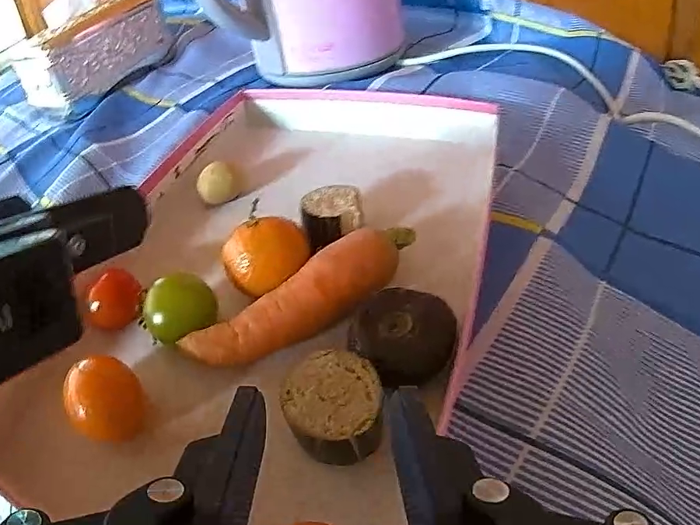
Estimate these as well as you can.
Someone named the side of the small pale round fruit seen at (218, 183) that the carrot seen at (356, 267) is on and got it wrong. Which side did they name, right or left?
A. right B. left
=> B.
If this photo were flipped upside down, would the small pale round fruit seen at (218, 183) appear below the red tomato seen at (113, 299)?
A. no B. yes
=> B.
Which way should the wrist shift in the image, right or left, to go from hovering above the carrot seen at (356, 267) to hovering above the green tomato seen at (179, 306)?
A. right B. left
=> B.
